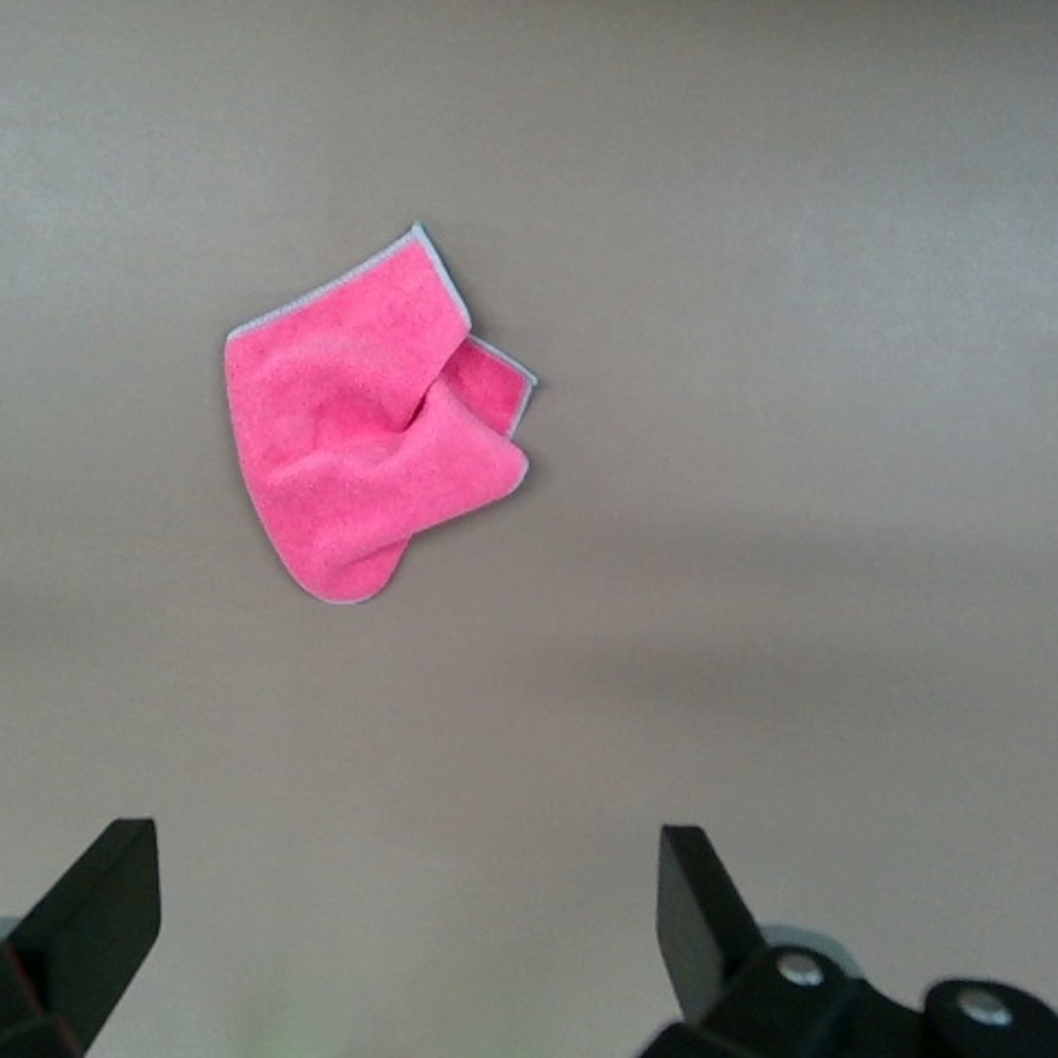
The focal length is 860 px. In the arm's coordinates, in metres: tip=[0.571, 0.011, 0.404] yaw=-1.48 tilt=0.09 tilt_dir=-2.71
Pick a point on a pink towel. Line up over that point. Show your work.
Pink towel: at (375, 417)
Where the gripper would land: (430, 508)
Offset right in the image ≈ -0.033 m
Offset up in the image ≈ 0.054 m
Image right, in the arm's axes = (cos(yaw), sin(yaw)) = (cos(-1.48), sin(-1.48)) = (0.091, -0.996)
Image up, in the arm's axes = (-sin(yaw), cos(yaw)) = (0.996, 0.091)
Move = offset right × image right + offset up × image up = -0.033 × (0.091, -0.996) + 0.054 × (0.996, 0.091) = (0.051, 0.038) m
Target = tip + move = (0.571, 0.011) + (0.051, 0.038) = (0.622, 0.049) m
Length of the move = √(0.051² + 0.038²) = 0.064 m
Lined up before the move (within 0.02 m)? 0.064 ≥ 0.02, so no
